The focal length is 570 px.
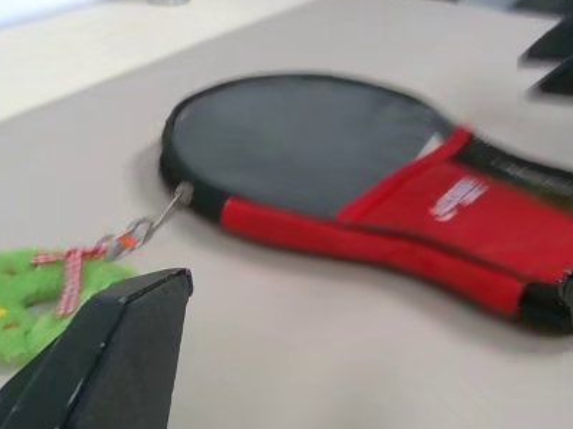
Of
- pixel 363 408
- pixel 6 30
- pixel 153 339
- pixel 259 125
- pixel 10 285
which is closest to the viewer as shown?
pixel 153 339

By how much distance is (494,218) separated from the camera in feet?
0.86

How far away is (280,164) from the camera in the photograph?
0.32 m

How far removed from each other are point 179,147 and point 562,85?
20.7 centimetres

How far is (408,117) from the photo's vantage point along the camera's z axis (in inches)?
14.91

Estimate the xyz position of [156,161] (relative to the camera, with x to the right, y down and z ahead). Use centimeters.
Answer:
(-8.1, -3.2, 36.5)

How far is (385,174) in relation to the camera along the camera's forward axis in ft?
1.03

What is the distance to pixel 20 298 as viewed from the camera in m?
0.24

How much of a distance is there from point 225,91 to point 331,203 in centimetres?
15.9

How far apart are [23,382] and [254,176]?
0.811 ft

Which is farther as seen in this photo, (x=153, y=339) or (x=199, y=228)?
(x=199, y=228)

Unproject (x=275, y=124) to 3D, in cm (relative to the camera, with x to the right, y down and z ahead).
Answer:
(-0.6, -5.6, 36.8)

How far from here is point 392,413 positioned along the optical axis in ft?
0.64

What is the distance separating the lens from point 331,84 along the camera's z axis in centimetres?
42.5

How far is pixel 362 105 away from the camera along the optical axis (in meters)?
0.40

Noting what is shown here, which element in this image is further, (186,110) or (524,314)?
(186,110)

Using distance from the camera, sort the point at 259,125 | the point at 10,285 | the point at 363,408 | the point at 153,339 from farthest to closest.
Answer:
the point at 259,125
the point at 10,285
the point at 363,408
the point at 153,339

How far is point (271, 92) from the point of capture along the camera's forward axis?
1.343ft

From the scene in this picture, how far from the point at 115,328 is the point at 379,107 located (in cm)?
34.2

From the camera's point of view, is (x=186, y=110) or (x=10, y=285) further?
(x=186, y=110)

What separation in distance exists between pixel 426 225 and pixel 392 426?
0.346 feet

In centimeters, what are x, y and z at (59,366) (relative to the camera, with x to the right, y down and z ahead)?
(-2.6, 1.8, 6.6)

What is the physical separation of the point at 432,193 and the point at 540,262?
0.07 meters
